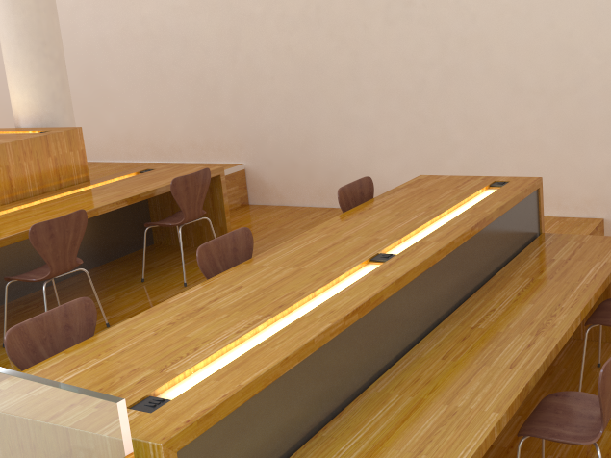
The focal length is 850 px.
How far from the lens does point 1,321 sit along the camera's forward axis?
520 centimetres

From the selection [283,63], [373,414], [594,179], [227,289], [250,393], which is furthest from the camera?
[283,63]

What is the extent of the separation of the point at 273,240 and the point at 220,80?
6.11ft

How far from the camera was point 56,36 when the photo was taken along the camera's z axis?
637cm

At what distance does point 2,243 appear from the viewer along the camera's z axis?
462 centimetres

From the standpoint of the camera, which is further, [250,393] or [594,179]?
[594,179]

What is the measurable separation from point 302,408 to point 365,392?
0.37 metres

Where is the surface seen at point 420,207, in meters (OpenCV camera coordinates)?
(0.59, -0.11, 4.32)

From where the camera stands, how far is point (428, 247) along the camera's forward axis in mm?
3596

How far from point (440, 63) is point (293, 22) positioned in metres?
1.34

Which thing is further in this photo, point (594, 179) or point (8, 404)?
point (594, 179)

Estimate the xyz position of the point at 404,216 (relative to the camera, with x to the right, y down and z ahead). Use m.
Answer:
(0.49, -0.06, 4.18)

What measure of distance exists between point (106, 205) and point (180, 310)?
88.5 inches

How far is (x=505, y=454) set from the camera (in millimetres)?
3672

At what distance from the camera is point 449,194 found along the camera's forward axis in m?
4.53

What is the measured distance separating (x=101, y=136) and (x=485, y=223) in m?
5.38

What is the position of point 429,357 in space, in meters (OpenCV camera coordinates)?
(0.48, 0.49, 3.26)

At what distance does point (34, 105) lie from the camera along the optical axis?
250 inches

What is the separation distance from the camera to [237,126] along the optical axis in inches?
298

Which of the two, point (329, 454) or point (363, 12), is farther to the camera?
point (363, 12)

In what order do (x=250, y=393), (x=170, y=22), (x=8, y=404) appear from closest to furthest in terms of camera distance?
(x=8, y=404), (x=250, y=393), (x=170, y=22)

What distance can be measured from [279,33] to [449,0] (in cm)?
155

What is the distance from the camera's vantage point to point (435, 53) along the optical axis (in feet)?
20.9
